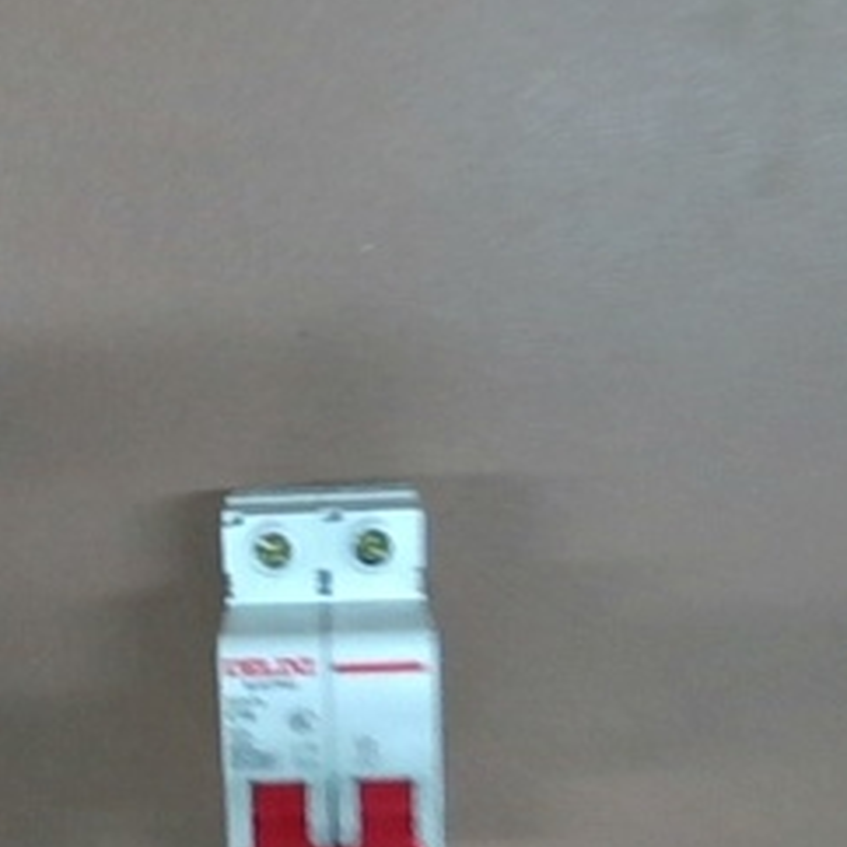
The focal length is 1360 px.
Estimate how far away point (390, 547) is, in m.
0.245
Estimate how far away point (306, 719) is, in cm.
22.7
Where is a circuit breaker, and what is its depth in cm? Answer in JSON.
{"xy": [330, 708], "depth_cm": 22.6}
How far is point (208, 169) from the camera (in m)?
0.280
